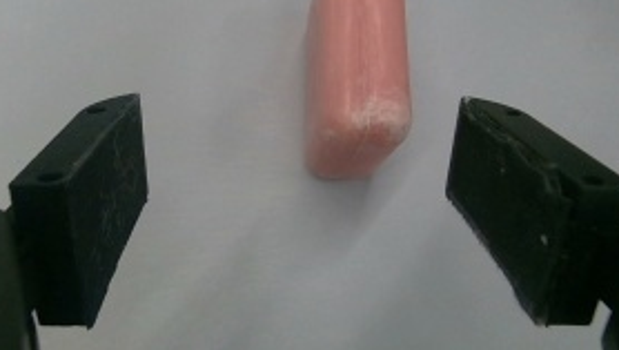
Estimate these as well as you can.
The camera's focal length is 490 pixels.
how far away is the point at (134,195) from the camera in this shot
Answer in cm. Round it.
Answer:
The depth is 10 centimetres.
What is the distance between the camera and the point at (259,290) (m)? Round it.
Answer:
Estimated at 0.18 metres.
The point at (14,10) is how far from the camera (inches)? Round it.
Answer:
Close to 8 inches.
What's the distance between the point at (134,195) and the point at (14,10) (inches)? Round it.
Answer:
Around 6 inches, point to point.
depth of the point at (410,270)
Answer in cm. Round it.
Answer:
19 centimetres or so.
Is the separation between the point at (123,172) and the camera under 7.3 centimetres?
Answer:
no
